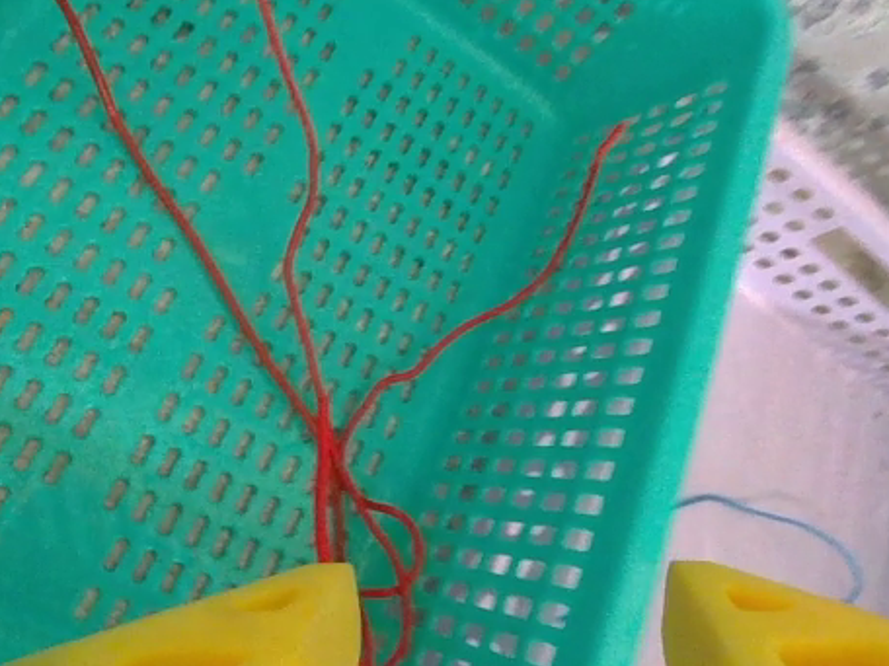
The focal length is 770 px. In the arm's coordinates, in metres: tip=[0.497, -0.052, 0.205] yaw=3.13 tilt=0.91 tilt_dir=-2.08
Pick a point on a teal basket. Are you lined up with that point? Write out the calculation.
Teal basket: at (88, 462)
Where the gripper would land, going straight down: (212, 581)
Gap right in the image: about -0.040 m
Gap up in the image: about 0.034 m
Image right, in the arm's axes = (cos(yaw), sin(yaw)) = (cos(3.13), sin(3.13)) = (-1.000, 0.012)
Image up, in the arm's axes = (-sin(yaw), cos(yaw)) = (-0.012, -1.000)
Move = gap right * image right + gap up * image up = -0.040 * (-1.000, 0.012) + 0.034 * (-0.012, -1.000) = (0.040, -0.034) m
Goal = tip + move = (0.497, -0.052) + (0.040, -0.034) = (0.537, -0.086) m
Distance to move = sqrt(0.040^2 + (-0.034)^2) = 0.052 m
Lined up (within 0.02 m)? 0.052 >= 0.02, so no
